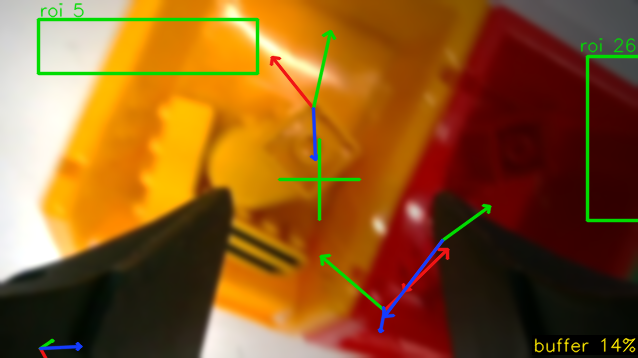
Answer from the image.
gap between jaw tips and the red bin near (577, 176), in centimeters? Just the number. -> 16.0
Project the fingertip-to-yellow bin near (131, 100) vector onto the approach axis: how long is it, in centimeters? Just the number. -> 3.6
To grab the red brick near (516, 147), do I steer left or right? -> right
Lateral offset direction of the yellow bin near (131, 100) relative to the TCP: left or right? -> left
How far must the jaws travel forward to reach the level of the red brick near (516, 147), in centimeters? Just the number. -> 5.8
